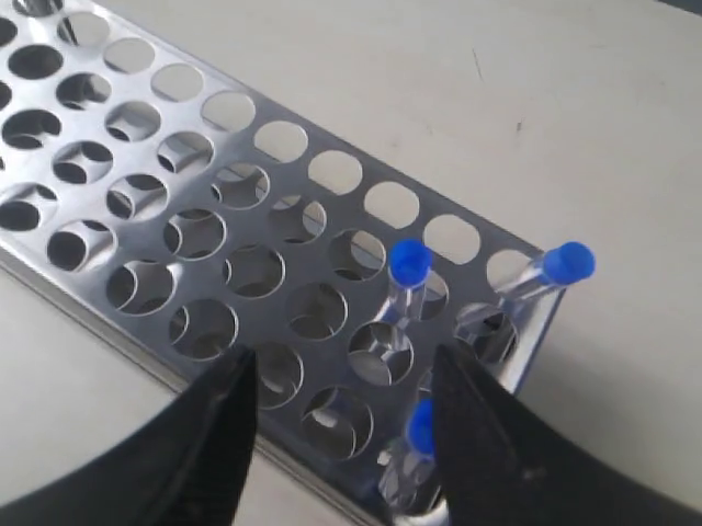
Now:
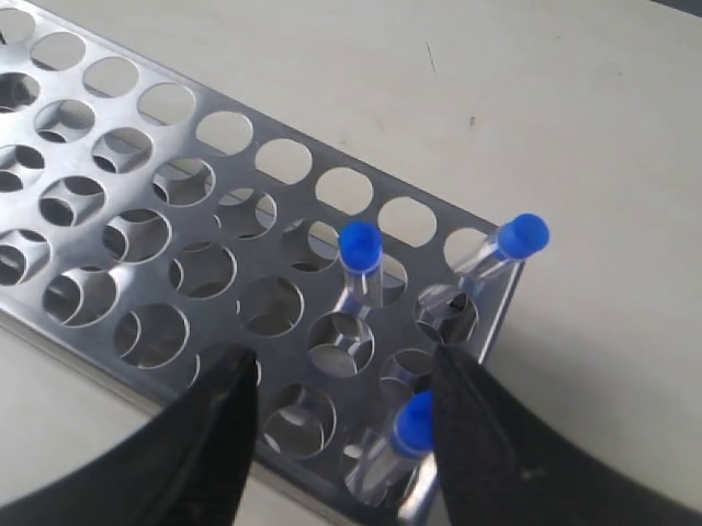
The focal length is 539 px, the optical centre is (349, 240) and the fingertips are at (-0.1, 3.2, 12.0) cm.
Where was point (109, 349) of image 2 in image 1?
[164, 338]
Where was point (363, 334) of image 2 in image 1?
[397, 343]
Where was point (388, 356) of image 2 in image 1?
[425, 369]
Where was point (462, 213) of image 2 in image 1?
[507, 235]
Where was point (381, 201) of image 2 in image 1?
[427, 217]
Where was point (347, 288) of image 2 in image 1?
[389, 299]
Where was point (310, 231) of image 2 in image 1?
[354, 240]
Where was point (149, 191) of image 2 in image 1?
[208, 192]
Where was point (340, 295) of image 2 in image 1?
[382, 305]
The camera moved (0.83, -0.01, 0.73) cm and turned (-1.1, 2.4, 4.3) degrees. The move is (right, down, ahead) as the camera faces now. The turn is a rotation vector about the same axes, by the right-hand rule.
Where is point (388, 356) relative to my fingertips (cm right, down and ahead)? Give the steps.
Same point in image 1: (425, 369)
Lens distortion: small
Without the rotation = (425, 369) rotated by (1.1, -2.4, -4.3) degrees = (411, 352)
Disparity in x = 411 - 388 = 23 px
Pixels from centre = 411 - 349 = 62 px
Depth = (focal length × move right - pixels from centre × move ahead) / disparity = (539 × 0.83 - 62 × 0.73) / 23 = (447.37 - 45.26) / 23 = 402.11 / 23 = 17.5 cm
Right of the camera = (x - centre x) × depth / focal length = (388 - 349) × 17.5 / 539 = 1.3 cm
Down from the camera = (y - centre y) × depth / focal length = (356 - 240) × 17.5 / 539 = 3.8 cm
From the fingertips = (right, down, depth) - fingertips = (1.3, 3.8, 17.5) - (-0.1, 3.2, 12.0) = (1.4, 0.6, 5.5) cm
Between the fingers? no
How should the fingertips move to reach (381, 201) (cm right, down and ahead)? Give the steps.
Same point in image 1: (427, 217)
Lens distortion: small
Without the rotation = (427, 217) rotated by (1.1, -2.4, -4.3) degrees = (402, 202)
Disparity in x = 402 - 381 = 21 px
Pixels from centre = 402 - 349 = 53 px
Depth = (focal length × move right - pixels from centre × move ahead) / disparity = (539 × 0.83 - 53 × 0.73) / 21 = (447.37 - 38.69) / 21 = 408.68 / 21 = 19.5 cm
Right of the camera = (x - centre x) × depth / focal length = (381 - 349) × 19.5 / 539 = 1.2 cm
Down from the camera = (y - centre y) × depth / focal length = (201 - 240) × 19.5 / 539 = -1.4 cm
From the fingertips = (right, down, depth) - fingertips = (1.2, -1.4, 19.5) - (-0.1, 3.2, 12.0) = (1.3, -4.6, 7.5) cm
Between the fingers? no
